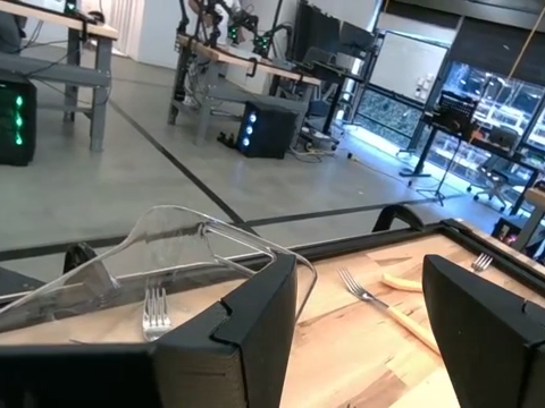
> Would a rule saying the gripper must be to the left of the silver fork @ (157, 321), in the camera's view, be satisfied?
no
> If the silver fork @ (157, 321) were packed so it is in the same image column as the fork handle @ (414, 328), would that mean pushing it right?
yes
